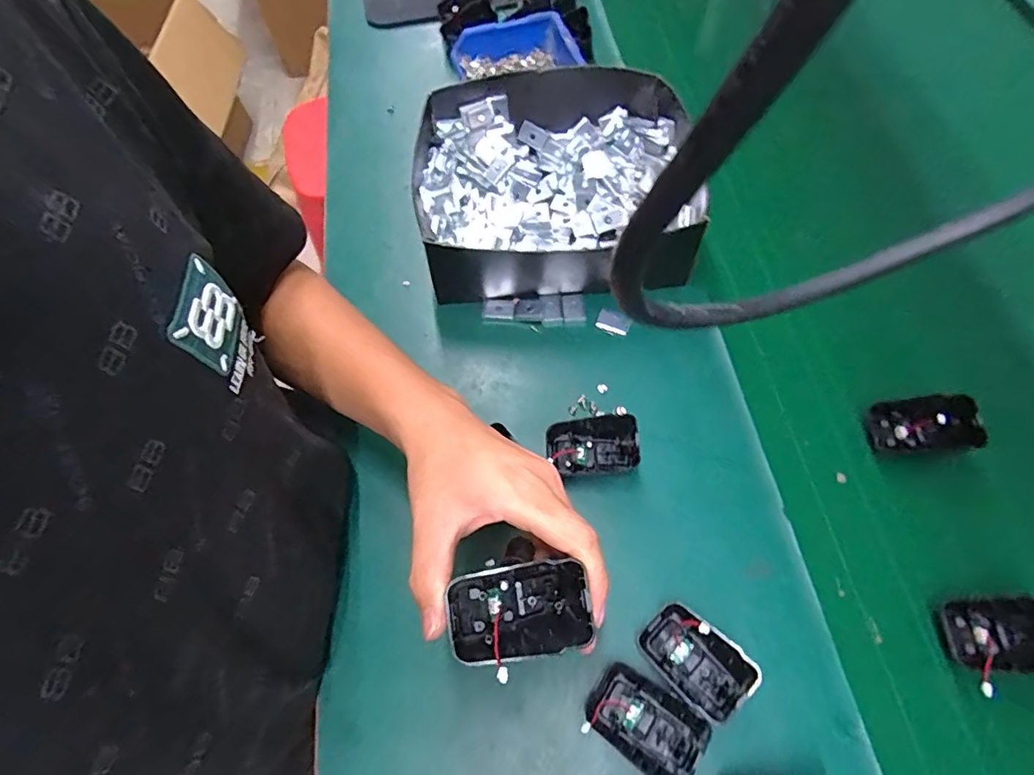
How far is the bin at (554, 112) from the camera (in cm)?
51.8
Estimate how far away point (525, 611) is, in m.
0.26
